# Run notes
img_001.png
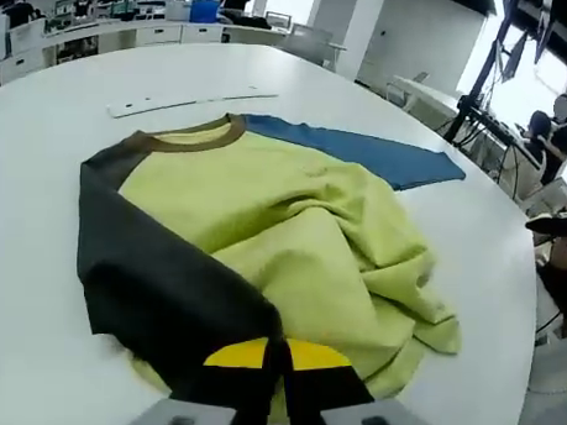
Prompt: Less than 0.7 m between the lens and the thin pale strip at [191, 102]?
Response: Yes.

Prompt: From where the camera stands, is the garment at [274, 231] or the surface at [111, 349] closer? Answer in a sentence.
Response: Comparing the garment at [274, 231] with the surface at [111, 349], the nearer to the camera is the surface at [111, 349].

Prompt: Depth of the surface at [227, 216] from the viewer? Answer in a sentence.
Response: From where the picture was taken, the surface at [227, 216] is about 0.183 m away.

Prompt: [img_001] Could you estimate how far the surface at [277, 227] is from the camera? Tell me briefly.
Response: The depth of the surface at [277, 227] is 0.180 m.

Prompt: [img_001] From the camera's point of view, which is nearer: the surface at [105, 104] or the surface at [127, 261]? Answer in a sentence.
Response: Between the surface at [105, 104] and the surface at [127, 261], the one more in the foreground is the surface at [127, 261].

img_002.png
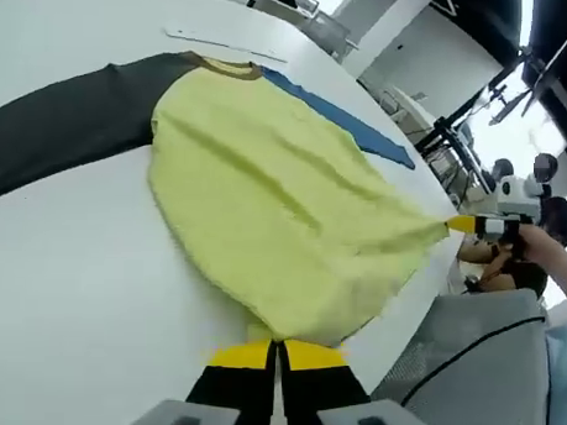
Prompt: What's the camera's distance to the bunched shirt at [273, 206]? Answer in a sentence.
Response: From where the picture was taken, the bunched shirt at [273, 206] is about 0.235 m away.

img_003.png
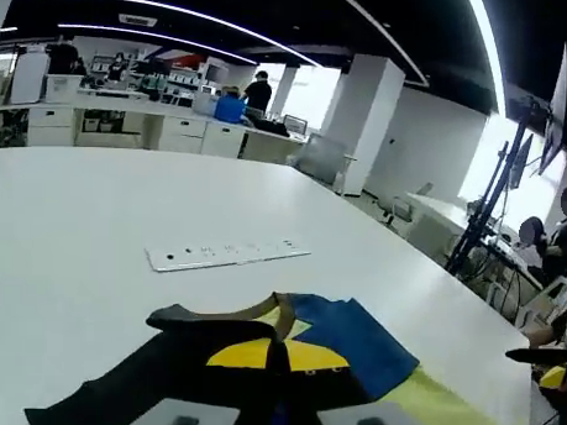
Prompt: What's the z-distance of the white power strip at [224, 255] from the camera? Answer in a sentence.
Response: In this image, the depth of the white power strip at [224, 255] is roughly 0.390 m.

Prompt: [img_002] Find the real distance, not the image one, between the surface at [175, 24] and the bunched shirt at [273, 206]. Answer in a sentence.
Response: The real-world distance between the surface at [175, 24] and the bunched shirt at [273, 206] is approximately 0.456 m.

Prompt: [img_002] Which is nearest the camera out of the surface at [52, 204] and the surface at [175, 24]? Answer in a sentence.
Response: Of the surface at [52, 204] and the surface at [175, 24], nearest the camera position is the surface at [52, 204].

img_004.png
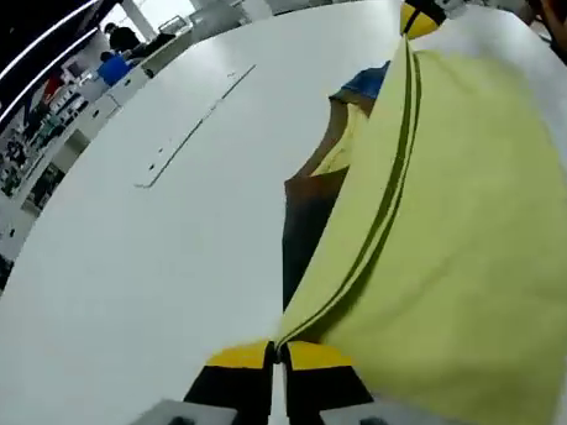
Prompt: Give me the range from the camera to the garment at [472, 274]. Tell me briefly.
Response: The garment at [472, 274] sits 0.112 m from the camera.

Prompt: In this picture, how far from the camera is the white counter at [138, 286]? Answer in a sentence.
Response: The camera is separated from the white counter at [138, 286] by 0.205 m.

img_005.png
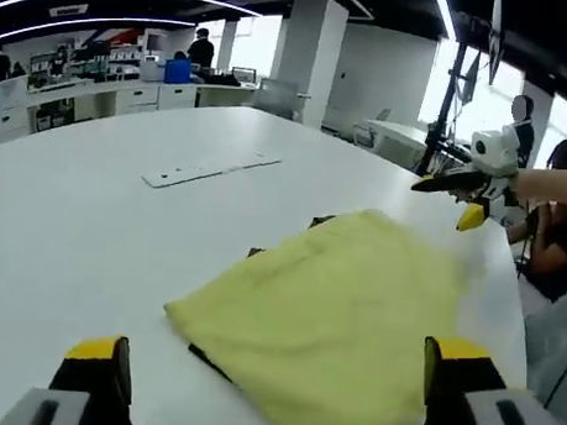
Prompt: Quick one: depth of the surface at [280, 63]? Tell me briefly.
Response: The depth at the surface at [280, 63] is 4.138 m.

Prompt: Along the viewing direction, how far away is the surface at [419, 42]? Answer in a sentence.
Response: Seen from the camera, the surface at [419, 42] lies at a depth of 3.609 m.

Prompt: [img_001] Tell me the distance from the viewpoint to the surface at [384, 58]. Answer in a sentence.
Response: The surface at [384, 58] has a depth from the camera of 3.911 m.

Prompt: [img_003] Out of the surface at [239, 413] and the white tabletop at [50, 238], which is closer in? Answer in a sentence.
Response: Between the white tabletop at [50, 238] and the surface at [239, 413], the nearer to the camera turns out to be the surface at [239, 413].

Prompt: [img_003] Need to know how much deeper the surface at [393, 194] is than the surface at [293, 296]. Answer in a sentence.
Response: The surface at [393, 194] is farther from the camera than the surface at [293, 296] by 4.435 m.

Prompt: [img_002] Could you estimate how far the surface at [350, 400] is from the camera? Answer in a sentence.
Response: The distance between the lens and the surface at [350, 400] is 0.061 m.

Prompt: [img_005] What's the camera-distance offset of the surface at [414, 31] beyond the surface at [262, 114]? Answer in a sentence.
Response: Along the optical axis, the surface at [414, 31] is offset behind the surface at [262, 114] by 2.496 m.

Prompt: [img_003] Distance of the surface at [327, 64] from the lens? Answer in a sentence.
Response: The camera is separated from the surface at [327, 64] by 5.261 m.

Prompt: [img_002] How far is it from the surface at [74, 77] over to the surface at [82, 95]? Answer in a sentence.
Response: The distance of the surface at [74, 77] from the surface at [82, 95] is about 0.045 m.

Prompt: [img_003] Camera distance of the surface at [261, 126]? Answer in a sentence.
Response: The surface at [261, 126] appears at a camera distance of 2.669 m.

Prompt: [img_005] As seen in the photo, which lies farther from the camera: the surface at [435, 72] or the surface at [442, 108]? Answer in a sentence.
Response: Depth comparison of the surface at [435, 72] and the surface at [442, 108]: the farther is the surface at [435, 72].

